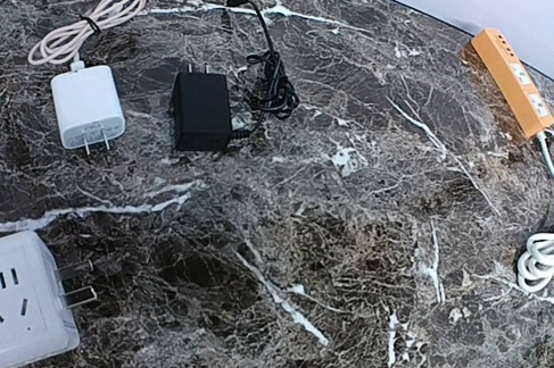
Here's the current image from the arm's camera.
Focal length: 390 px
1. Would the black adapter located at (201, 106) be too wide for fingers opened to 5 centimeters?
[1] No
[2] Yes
1
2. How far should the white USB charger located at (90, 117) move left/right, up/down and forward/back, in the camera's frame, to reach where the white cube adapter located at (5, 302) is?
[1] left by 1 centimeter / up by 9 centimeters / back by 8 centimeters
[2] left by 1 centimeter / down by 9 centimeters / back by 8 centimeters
2
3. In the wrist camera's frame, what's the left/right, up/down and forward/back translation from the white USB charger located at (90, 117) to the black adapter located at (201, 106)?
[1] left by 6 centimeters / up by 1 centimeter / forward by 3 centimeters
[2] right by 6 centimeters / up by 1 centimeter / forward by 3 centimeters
2
